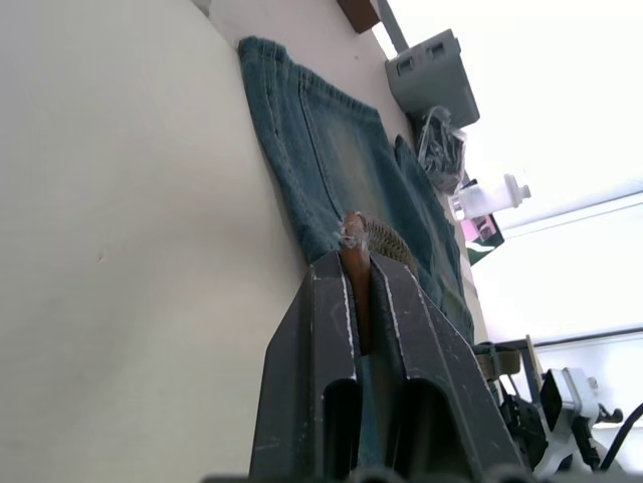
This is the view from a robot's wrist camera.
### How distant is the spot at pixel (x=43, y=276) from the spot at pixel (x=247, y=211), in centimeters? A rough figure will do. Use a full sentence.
From the spot at pixel (x=247, y=211) to the spot at pixel (x=43, y=276) it is 11 centimetres.

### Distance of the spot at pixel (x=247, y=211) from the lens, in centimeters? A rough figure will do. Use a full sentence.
The distance from the camera to the spot at pixel (x=247, y=211) is 21 centimetres.

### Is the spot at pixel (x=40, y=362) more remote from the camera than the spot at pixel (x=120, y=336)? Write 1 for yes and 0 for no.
0

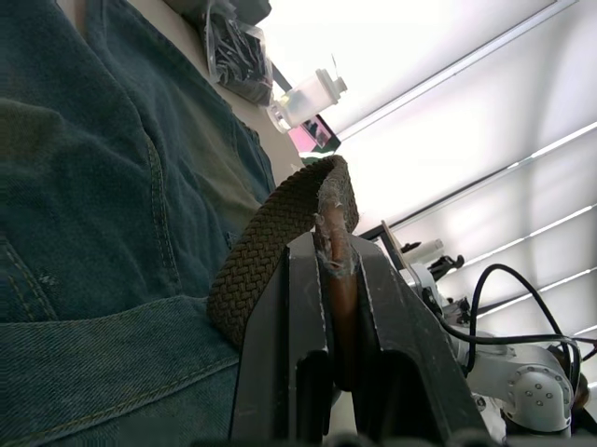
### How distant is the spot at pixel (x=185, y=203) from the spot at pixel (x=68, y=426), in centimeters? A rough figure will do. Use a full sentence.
From the spot at pixel (x=68, y=426) to the spot at pixel (x=185, y=203) it is 17 centimetres.

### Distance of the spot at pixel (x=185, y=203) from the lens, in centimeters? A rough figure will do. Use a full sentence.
The distance from the camera to the spot at pixel (x=185, y=203) is 27 centimetres.

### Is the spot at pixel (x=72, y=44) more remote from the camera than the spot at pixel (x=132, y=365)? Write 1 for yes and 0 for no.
1

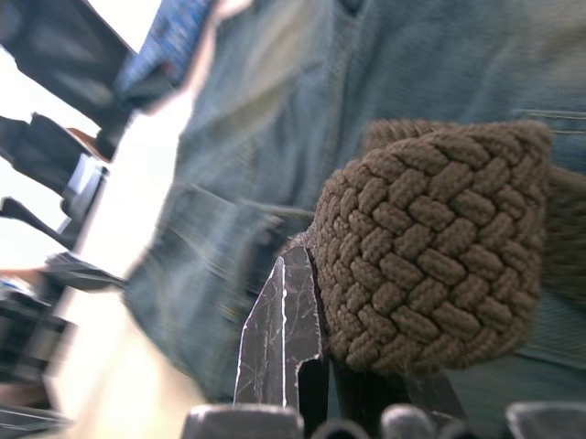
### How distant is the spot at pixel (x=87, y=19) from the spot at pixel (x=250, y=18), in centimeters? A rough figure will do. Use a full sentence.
From the spot at pixel (x=250, y=18) to the spot at pixel (x=87, y=19) it is 79 centimetres.

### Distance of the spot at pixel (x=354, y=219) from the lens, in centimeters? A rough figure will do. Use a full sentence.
The distance from the camera to the spot at pixel (x=354, y=219) is 6 centimetres.

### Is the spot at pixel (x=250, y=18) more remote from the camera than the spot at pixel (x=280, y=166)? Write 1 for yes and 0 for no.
1

